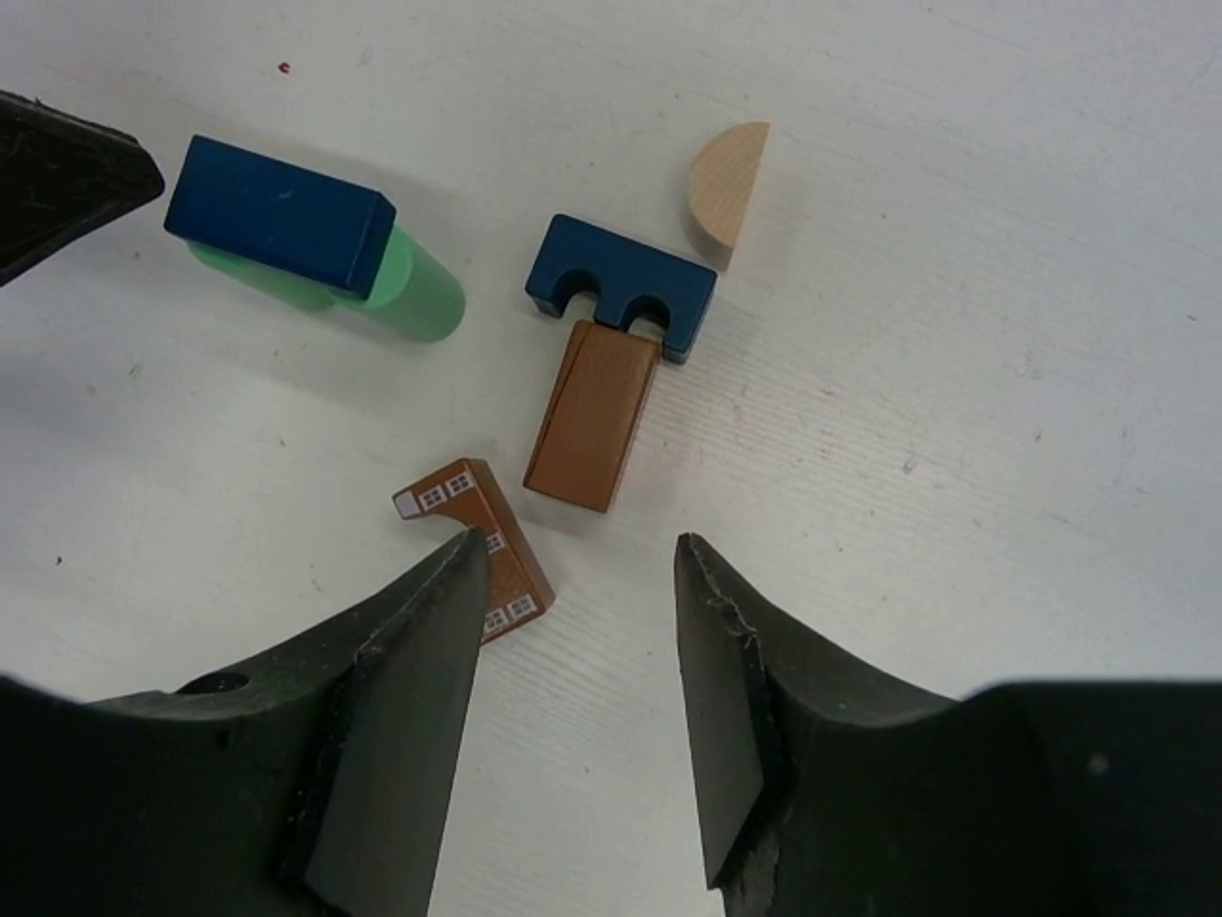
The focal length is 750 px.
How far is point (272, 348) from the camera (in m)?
0.288
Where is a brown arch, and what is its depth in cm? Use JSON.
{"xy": [457, 503], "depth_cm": 25.3}
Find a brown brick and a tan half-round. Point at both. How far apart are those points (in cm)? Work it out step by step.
Brown brick: at (594, 415), depth ≈ 25.0 cm
Tan half-round: at (728, 190), depth ≈ 24.8 cm
Offset in the image plane ≈ 8.7 cm
Depth offset = 25.0 - 24.8 = 0.2 cm
Distance = √(offset in the image plane² + depth offset²) = √(8.7² + 0.2²) = 8.7 cm
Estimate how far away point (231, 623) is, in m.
0.289
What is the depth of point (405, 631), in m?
0.095
